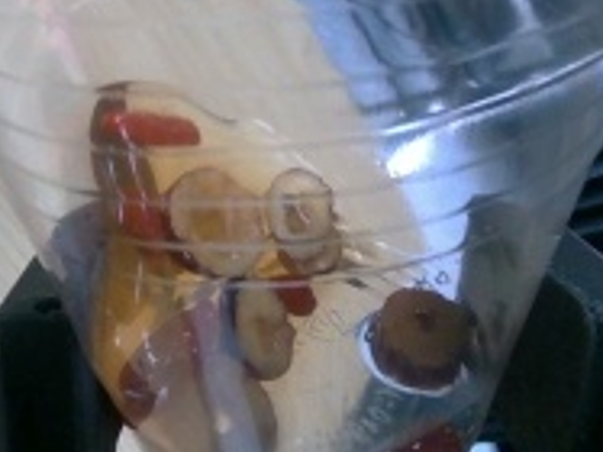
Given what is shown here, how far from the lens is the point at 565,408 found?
7.9 centimetres

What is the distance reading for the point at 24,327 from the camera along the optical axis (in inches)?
2.76

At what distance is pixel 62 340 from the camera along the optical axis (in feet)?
0.231

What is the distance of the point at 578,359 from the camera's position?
0.251ft
